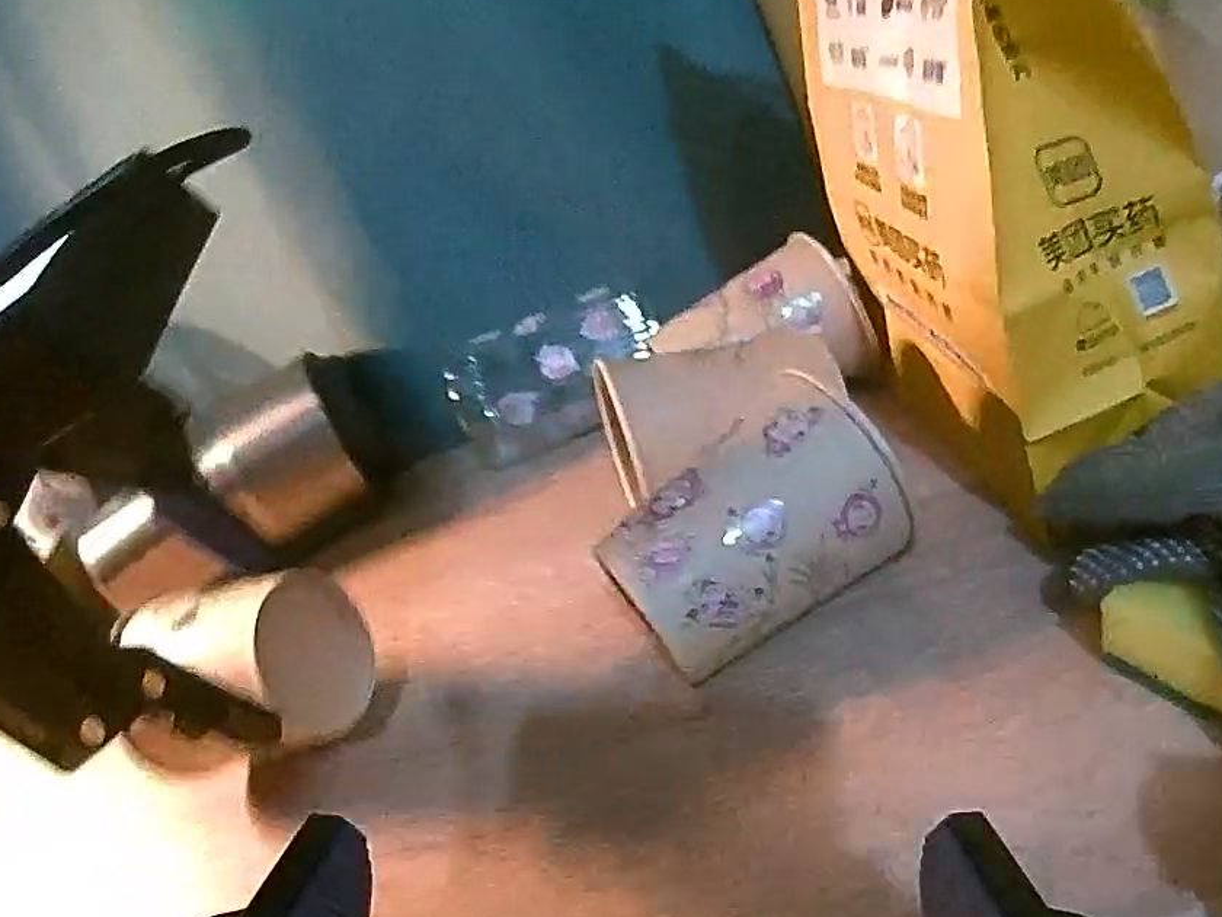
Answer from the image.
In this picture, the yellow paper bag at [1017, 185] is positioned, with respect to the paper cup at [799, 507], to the right.
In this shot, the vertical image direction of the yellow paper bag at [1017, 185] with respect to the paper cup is up.
